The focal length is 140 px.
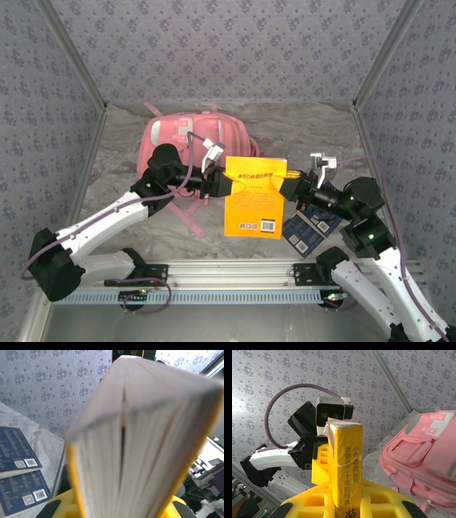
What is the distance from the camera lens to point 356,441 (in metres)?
0.059

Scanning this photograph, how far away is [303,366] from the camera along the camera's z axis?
73.3 cm

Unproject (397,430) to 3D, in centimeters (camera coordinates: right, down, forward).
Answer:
(32.6, -2.2, 83.6)

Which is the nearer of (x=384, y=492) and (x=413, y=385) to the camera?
(x=384, y=492)

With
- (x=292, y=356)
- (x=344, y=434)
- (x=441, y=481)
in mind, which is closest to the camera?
(x=344, y=434)

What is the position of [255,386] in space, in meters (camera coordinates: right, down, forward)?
(-0.443, -0.239, 0.675)

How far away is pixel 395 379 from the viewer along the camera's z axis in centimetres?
88.4

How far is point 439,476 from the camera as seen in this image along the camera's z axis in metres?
0.364

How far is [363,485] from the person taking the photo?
0.080m

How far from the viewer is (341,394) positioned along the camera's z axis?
817 mm

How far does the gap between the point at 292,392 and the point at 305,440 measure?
0.602 metres

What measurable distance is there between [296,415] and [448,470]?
0.392 meters

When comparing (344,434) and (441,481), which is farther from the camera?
(441,481)

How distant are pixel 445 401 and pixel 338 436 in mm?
873

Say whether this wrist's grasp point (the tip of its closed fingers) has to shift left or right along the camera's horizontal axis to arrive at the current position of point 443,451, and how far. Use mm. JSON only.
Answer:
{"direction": "right", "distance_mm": 283}

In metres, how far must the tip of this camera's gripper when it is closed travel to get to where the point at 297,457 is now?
0.280

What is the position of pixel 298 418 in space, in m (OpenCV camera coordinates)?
(-0.093, -0.032, 0.275)

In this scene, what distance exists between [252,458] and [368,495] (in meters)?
0.466

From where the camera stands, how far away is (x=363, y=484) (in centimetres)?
8.1

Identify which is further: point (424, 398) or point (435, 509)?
point (424, 398)

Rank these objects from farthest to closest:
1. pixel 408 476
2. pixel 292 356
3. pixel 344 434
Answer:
pixel 292 356 → pixel 408 476 → pixel 344 434

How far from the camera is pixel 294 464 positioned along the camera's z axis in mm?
375

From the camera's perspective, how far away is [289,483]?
0.479m

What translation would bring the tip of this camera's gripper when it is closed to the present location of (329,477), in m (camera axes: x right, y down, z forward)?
(-0.019, 0.016, 0.069)

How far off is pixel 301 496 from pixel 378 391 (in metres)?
0.914

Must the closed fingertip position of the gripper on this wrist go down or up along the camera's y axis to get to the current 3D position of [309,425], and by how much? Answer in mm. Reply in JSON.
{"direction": "up", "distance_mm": 53}

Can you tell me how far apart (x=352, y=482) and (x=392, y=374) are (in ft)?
3.145
